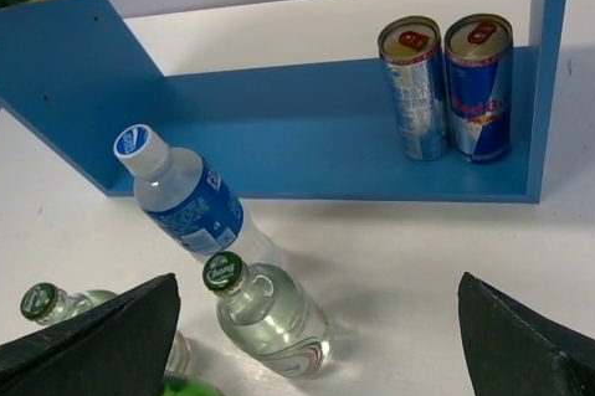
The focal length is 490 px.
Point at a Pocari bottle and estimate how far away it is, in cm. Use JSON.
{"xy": [180, 193], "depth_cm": 35.1}
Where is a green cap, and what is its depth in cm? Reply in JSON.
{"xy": [221, 273], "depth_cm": 30.2}
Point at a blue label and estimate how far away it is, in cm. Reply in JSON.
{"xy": [205, 224], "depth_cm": 37.5}
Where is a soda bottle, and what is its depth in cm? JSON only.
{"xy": [268, 317], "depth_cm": 32.7}
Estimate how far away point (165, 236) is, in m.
0.557
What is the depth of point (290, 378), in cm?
43.1
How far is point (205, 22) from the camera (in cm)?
75.1
